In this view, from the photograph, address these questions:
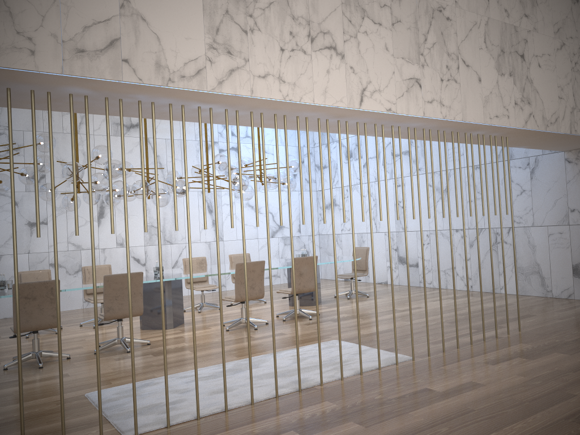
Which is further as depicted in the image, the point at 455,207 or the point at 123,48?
the point at 455,207

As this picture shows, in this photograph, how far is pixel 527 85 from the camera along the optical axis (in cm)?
617

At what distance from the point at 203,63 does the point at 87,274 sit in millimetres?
6116

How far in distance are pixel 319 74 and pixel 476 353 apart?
11.0 feet

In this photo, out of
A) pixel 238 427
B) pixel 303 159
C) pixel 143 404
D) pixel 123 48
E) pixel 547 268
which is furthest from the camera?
pixel 303 159

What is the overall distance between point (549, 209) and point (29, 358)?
8.30 metres

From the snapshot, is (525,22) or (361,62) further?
(525,22)

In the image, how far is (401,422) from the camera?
3.60 metres

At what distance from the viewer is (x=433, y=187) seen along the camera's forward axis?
5527 millimetres

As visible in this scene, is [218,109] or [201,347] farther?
[201,347]

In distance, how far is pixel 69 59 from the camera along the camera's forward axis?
324 centimetres

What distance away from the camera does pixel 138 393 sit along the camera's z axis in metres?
4.55

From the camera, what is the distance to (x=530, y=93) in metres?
6.20

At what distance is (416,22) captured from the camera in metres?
5.10

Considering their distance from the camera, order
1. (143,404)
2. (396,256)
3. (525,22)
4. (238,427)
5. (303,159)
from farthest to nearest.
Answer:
(303,159)
(396,256)
(525,22)
(143,404)
(238,427)

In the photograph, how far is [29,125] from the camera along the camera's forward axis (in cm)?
1030

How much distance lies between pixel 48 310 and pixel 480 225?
25.4 ft

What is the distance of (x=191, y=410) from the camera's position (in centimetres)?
404

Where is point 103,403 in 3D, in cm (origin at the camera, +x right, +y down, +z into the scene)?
(-162, 162, 436)

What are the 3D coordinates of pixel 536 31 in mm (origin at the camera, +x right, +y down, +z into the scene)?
(3110, -2351, 6347)

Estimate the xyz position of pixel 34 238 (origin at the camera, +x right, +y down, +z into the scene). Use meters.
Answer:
(-5.21, 0.43, 10.25)

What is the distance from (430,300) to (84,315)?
6.56 meters

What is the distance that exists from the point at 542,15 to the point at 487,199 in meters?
2.57
